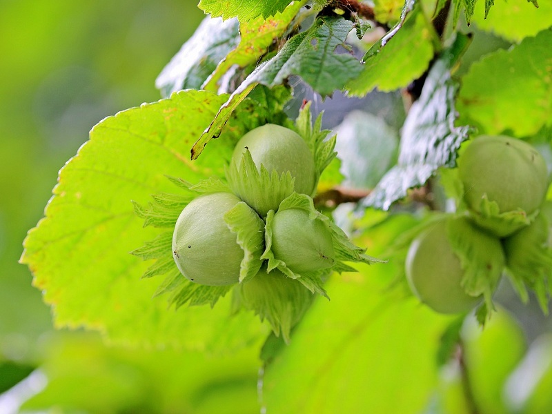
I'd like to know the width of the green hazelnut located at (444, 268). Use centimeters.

1.9 centimetres.

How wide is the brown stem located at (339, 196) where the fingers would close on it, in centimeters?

0.4 centimetres.

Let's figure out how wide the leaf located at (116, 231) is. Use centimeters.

5.6 centimetres.

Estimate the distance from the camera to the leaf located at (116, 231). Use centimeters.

21.0 centimetres.

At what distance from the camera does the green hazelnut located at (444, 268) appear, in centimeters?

20.1 centimetres.

